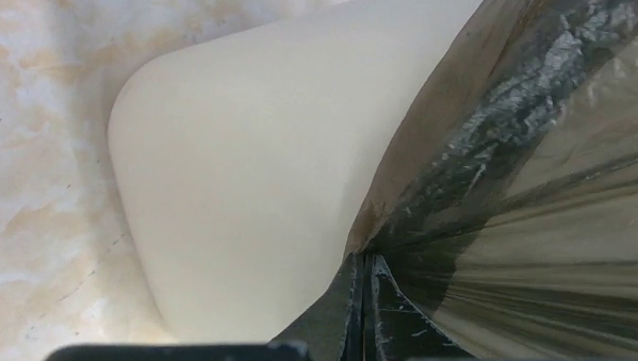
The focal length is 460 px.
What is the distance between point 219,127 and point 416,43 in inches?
3.42

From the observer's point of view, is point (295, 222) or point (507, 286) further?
point (295, 222)

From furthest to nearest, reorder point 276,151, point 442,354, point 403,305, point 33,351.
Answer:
1. point 33,351
2. point 276,151
3. point 403,305
4. point 442,354

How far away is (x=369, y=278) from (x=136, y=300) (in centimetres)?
18.5

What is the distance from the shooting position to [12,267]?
20.9 cm

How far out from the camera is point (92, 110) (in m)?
0.24

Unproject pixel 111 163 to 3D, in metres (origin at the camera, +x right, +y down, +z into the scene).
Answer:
(-0.105, -0.008, 0.245)

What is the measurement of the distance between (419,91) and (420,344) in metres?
0.09

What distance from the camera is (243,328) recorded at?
0.22 metres

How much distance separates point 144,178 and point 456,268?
15.2 centimetres

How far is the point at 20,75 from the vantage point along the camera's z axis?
21.2 cm

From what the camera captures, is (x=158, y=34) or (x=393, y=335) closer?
(x=393, y=335)

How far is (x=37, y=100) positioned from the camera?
21.8 centimetres

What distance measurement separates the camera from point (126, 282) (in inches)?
9.92

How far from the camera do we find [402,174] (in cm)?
14.0

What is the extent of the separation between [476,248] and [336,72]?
2.96 inches

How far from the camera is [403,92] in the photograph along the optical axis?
14.6cm

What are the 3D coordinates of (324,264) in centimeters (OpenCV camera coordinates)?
(0.2, 3.2, 17.4)

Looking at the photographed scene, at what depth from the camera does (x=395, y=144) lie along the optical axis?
5.72 inches

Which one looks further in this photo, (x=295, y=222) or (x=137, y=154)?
(x=137, y=154)

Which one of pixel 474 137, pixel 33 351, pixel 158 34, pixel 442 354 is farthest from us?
pixel 158 34

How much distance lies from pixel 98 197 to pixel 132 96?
5.5cm

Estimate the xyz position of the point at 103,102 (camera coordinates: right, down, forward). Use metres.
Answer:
(-0.107, -0.038, 0.242)
